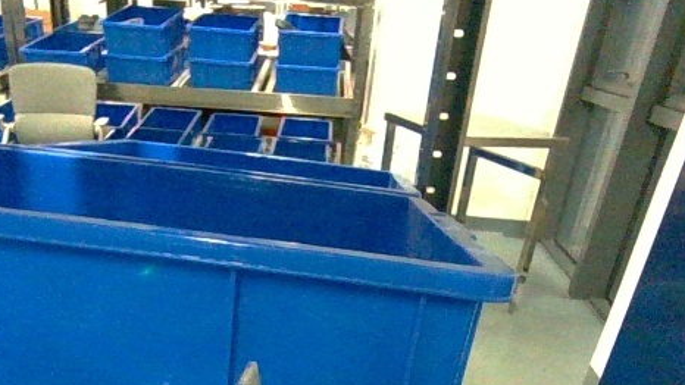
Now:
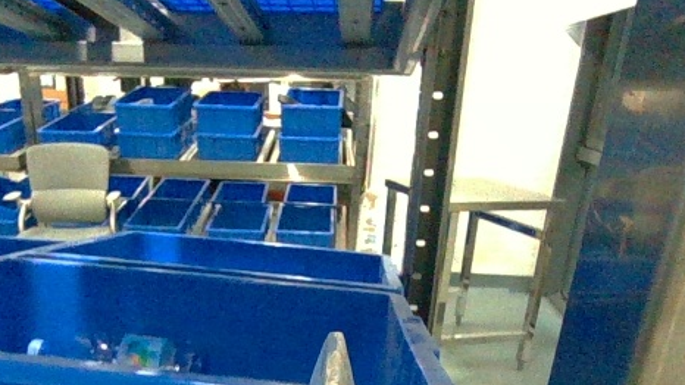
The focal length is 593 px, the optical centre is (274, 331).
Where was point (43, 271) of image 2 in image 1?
[35, 161]
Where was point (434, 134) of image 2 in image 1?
[458, 31]
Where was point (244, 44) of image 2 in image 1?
out of view
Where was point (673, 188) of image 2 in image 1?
out of view
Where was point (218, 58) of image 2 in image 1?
out of view
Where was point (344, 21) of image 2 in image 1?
out of view
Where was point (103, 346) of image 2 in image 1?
hidden
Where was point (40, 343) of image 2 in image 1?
hidden
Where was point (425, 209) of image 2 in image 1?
[443, 115]
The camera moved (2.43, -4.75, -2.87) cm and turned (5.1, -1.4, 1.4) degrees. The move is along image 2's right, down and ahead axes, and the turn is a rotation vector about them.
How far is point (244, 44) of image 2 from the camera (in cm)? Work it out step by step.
In image 1: out of view, so can't triangulate
Depth by eye ≈ 84.2 cm
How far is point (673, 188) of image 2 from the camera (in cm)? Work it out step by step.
In image 1: out of view, so can't triangulate
Depth by eye ≈ 13.4 cm
